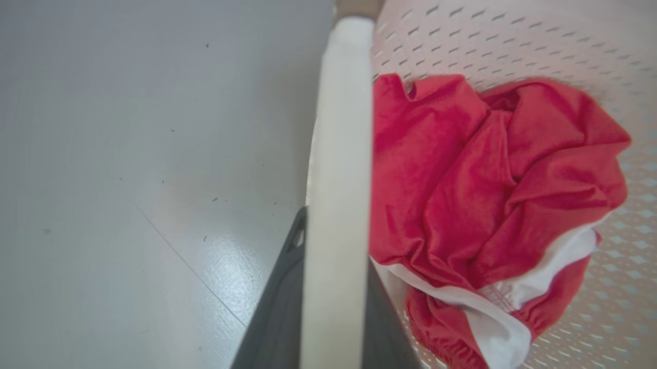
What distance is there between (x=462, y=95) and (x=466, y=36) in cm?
4.8

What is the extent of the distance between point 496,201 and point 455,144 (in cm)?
4.8

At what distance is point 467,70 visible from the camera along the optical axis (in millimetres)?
169

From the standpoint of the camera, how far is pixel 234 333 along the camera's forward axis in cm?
20.2

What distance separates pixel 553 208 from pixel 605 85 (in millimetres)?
98

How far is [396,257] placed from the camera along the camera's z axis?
0.626 ft

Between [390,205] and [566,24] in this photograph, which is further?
[390,205]

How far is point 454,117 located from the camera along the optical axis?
18.3 centimetres

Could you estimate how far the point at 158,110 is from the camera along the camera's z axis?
0.185m

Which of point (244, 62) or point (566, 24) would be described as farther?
point (244, 62)

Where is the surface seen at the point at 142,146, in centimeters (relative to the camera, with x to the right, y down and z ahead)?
(-13.7, -2.3, 18.5)

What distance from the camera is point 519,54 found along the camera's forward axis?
150mm

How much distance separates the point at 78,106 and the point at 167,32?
0.082m

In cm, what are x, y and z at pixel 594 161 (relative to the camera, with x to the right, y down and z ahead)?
(17.0, -1.0, 15.1)

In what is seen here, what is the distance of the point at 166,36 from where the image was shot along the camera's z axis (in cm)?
18.2

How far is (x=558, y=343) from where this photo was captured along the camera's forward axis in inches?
7.25

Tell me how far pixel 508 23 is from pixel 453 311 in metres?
0.165

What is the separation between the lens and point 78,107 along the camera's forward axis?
170mm

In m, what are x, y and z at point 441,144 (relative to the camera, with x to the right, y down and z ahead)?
(0.086, -0.025, 0.188)

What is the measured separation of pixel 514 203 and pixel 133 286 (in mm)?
281

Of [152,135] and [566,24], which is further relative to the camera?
[152,135]
